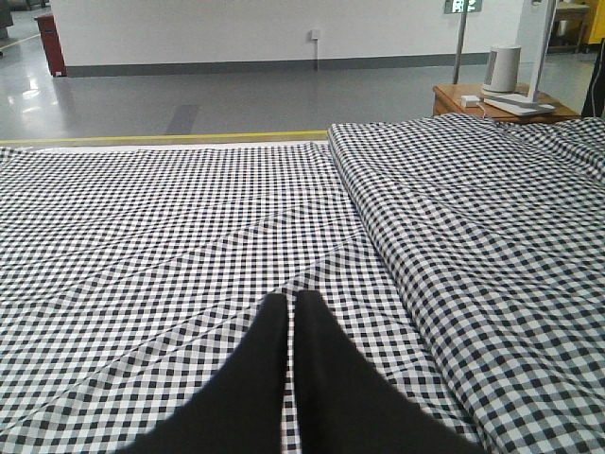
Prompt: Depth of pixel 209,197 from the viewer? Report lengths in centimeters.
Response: 118 centimetres

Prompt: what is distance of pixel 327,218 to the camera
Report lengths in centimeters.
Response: 107 centimetres

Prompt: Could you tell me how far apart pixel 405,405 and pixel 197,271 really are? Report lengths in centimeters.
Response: 86 centimetres

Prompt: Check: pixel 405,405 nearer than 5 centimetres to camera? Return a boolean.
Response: false

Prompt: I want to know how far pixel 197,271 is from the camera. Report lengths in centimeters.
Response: 90 centimetres

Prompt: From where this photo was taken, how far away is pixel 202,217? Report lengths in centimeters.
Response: 109 centimetres

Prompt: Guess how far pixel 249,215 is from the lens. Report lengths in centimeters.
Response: 109 centimetres

